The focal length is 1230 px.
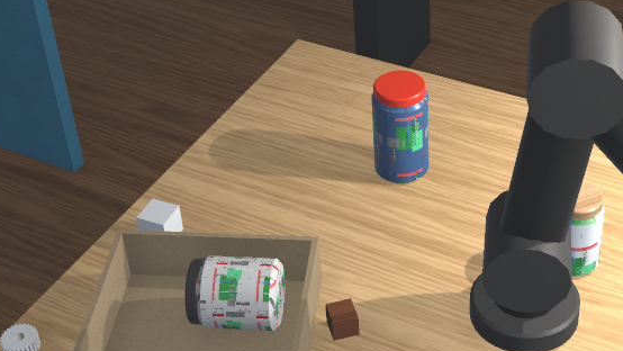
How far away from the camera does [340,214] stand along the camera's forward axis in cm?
169.3

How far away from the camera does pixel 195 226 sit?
169.3 cm

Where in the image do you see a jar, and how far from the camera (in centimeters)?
(400, 126), 166.4 centimeters

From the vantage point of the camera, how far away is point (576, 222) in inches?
59.48

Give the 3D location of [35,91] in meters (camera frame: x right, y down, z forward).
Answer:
(-0.617, -0.187, 2.747)

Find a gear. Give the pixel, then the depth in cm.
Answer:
[19,342], 152.1 cm

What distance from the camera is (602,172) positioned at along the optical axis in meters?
1.725

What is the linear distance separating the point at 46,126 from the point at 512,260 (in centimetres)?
164.8

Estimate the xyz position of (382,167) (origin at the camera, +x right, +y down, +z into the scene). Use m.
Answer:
(0.100, -0.012, 1.723)

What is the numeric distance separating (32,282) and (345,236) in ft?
3.713

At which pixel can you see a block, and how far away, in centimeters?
[160,217], 164.8 centimeters

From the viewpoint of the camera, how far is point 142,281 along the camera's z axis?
5.286 feet

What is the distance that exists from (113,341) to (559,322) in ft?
1.788

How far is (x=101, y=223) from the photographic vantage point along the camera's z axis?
107.01 inches

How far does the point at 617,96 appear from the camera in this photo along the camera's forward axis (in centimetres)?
123.2

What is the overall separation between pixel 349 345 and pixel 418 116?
0.342 metres

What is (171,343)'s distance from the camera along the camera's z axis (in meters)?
1.523
